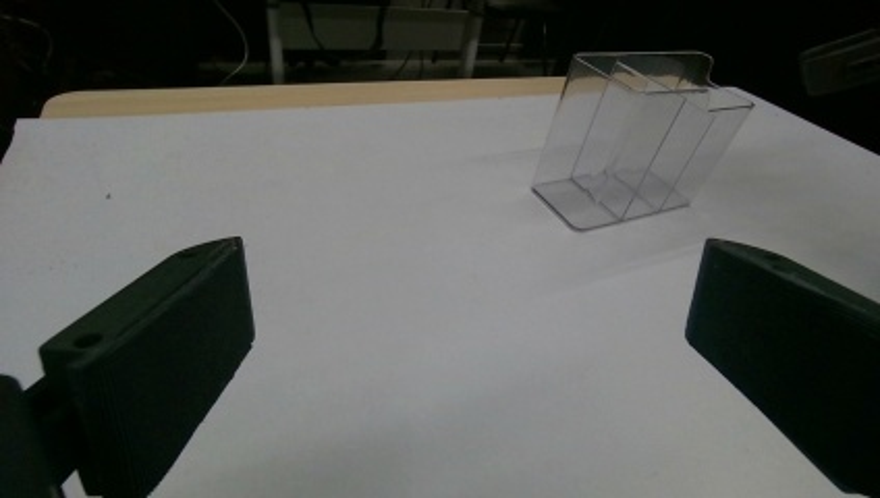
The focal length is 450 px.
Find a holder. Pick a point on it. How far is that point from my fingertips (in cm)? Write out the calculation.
Where the fingertips would meet: at (480, 257), depth ~ 11.2 cm
Holder: at (646, 119), depth ~ 26.3 cm
Forward = object depth - fingertip depth = 26.3 - 11.2 = 15.1 cm
Right of the fingertips ~ 11.1 cm
Down from the fingertips ~ -7.8 cm
Distance = sqrt(forward**2 + right**2 + down**2) = sqrt(15.1**2 + 11.1**2 + (-7.8)**2) = 20.3 cm
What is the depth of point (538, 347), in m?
0.232
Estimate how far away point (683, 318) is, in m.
0.266
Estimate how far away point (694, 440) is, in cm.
20.5
